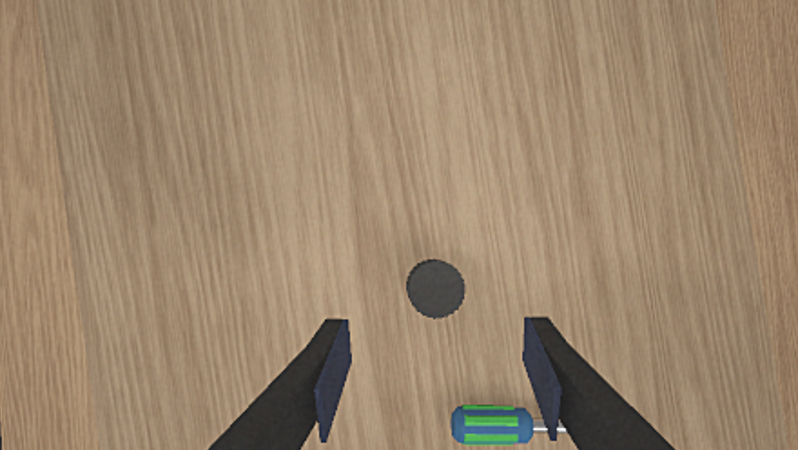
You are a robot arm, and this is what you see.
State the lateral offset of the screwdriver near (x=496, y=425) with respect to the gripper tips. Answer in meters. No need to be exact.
right 0.03 m
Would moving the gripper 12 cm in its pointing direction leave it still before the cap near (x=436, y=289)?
no
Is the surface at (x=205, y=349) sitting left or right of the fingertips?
left
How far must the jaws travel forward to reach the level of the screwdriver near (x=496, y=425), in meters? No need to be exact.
0.04 m
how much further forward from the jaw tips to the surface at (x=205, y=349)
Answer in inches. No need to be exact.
2 in
